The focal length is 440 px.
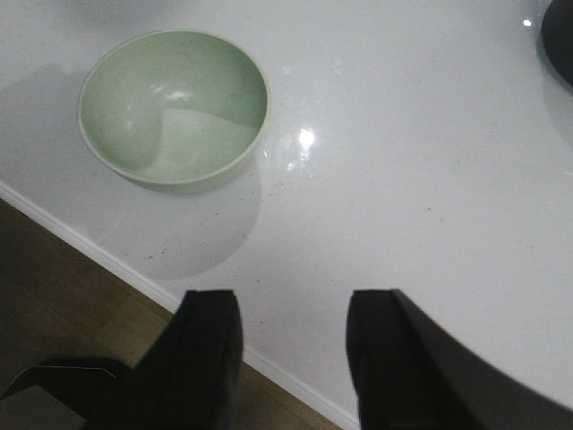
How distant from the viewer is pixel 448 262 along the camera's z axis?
33.1 centimetres

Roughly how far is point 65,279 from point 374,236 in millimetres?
943

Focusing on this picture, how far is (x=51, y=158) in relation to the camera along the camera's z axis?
352 millimetres

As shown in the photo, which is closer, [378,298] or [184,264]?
[378,298]

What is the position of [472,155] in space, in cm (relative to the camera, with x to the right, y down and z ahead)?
(15.8, -4.1, 37.2)

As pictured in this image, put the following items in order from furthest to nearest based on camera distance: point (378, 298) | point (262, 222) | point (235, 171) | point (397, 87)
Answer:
point (397, 87) > point (262, 222) > point (235, 171) > point (378, 298)

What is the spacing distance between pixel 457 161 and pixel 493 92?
86 millimetres

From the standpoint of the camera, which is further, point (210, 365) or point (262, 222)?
point (262, 222)

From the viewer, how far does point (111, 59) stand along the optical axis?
12.93 inches

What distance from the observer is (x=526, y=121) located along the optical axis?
1.278 ft

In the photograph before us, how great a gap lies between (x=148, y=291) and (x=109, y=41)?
0.236 meters

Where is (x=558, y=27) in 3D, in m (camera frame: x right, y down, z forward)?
(0.248, -0.160, 0.401)

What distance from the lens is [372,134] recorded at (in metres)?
0.376

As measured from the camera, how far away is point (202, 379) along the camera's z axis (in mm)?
83

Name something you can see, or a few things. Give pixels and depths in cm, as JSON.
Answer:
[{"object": "green bowl", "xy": [175, 107], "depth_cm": 36.4}]

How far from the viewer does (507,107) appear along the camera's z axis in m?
0.395

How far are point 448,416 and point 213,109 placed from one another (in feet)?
1.054

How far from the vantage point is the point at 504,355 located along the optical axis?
1.003ft
